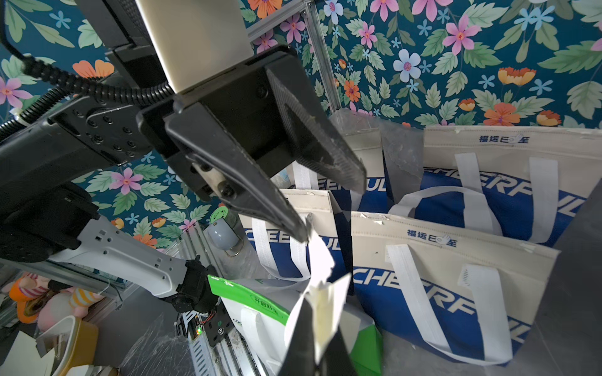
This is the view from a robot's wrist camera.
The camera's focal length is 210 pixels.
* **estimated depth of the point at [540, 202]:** 29 cm.
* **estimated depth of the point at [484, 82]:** 50 cm.
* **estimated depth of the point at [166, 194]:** 68 cm.
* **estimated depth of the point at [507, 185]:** 30 cm.
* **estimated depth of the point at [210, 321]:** 52 cm.
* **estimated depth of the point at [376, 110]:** 81 cm.
